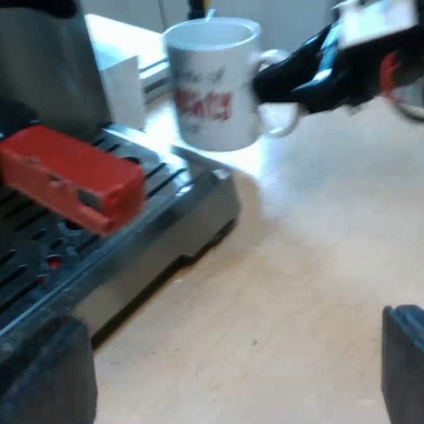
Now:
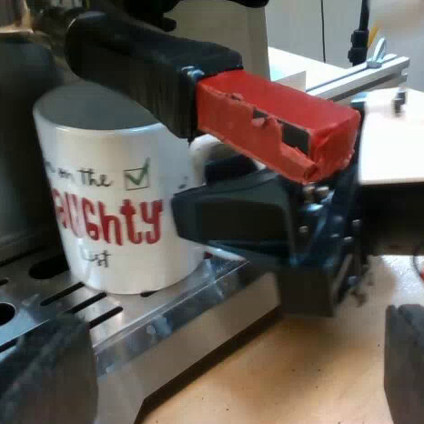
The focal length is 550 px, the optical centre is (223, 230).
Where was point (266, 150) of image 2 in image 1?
[66, 207]
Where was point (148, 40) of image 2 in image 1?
out of view
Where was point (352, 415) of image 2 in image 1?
[202, 385]
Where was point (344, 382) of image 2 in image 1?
[194, 357]
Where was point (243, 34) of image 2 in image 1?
[63, 31]
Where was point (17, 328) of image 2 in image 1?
out of view
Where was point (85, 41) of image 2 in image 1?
out of view
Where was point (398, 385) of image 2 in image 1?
on the gripper
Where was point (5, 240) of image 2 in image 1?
out of view
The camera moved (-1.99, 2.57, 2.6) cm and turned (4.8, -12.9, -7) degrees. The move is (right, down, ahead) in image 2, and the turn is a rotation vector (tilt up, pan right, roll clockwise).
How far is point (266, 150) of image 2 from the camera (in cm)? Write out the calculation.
Match in image 1: (66, 207)
Lens distortion: small
Without the rotation = (66, 207) rotated by (-4.8, 12.9, 7) degrees = (195, 242)
Shift in y = 242 - 150 = 92 px
Pixels from centre = 242 - 230 = 12 px
Depth = (focal length · move down - pixels from centre · move ahead) / shift = (550 · 2.57 - 12 · 2.6) / 92 = (1413.5 - 31.2) / 92 = 1382.3 / 92 = 15.0 cm
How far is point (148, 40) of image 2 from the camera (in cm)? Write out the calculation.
Match in image 1: out of view, so can't triangulate
Depth by eye ≈ 18.3 cm
